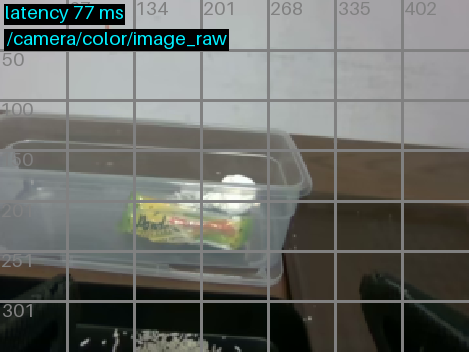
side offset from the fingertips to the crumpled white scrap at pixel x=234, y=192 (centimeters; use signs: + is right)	+1.3
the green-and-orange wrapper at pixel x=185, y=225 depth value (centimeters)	28.0
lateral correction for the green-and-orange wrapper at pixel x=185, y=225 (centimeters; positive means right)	-2.9
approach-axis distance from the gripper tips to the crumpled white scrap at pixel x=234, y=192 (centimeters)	15.1
